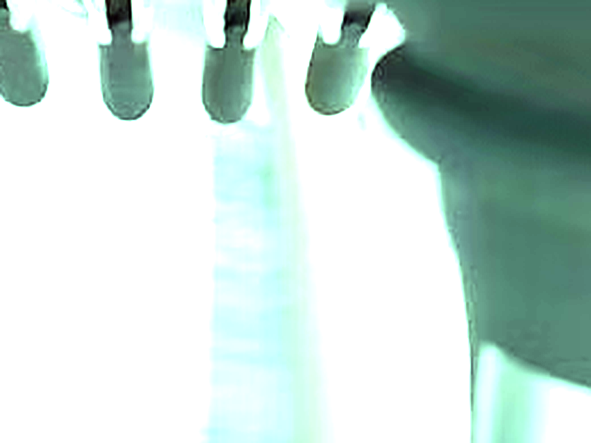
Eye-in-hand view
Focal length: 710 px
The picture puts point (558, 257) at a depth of 3 inches.
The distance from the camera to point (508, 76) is 3 inches.
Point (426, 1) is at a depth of 3 inches.
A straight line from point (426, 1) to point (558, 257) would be 1 inch long.
